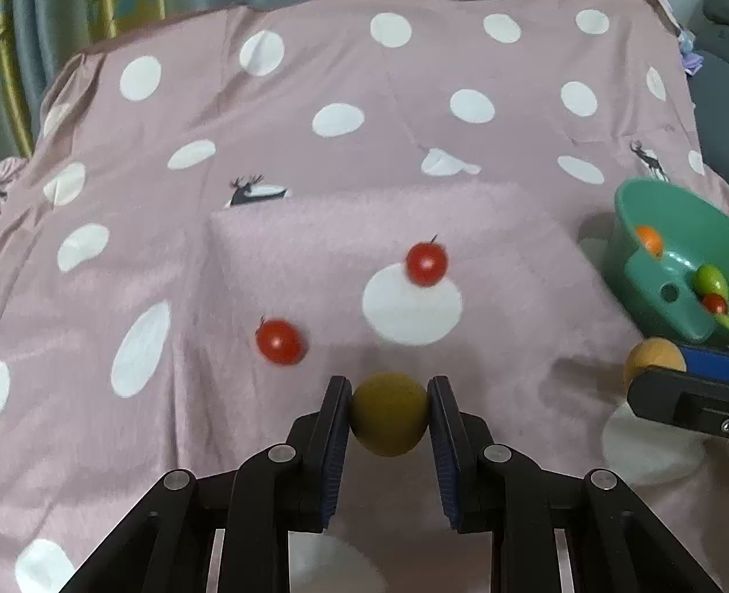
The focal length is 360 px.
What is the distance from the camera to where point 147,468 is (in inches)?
5.44

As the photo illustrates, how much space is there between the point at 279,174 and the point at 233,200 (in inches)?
2.37

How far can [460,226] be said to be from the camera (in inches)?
10.97

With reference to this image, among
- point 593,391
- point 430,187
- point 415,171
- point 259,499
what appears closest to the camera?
point 259,499

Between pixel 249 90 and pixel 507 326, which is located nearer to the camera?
pixel 507 326

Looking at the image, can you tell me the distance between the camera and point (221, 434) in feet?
0.570

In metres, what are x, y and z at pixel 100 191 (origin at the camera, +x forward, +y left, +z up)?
(0.357, 0.350, 0.135)

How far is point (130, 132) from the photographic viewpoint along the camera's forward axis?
39.7 cm

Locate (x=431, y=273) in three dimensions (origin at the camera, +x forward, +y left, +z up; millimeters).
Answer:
(243, -46, 16)

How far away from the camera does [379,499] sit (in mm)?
158

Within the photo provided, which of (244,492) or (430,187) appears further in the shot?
(430,187)

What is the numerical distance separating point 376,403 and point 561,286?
7.06 inches

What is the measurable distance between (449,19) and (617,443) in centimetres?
62.6

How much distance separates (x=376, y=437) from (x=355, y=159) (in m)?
0.339

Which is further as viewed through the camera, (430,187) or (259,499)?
(430,187)

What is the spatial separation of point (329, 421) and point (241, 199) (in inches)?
11.66

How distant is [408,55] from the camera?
452 millimetres

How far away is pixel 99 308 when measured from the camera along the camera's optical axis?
234 millimetres

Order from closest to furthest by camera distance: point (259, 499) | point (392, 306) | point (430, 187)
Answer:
point (259, 499)
point (392, 306)
point (430, 187)

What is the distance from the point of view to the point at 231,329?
21.8 cm

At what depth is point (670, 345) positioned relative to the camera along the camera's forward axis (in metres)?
0.092

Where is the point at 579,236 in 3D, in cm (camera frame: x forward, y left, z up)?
(29.3, -20.5, 5.8)

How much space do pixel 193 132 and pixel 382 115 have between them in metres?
0.273
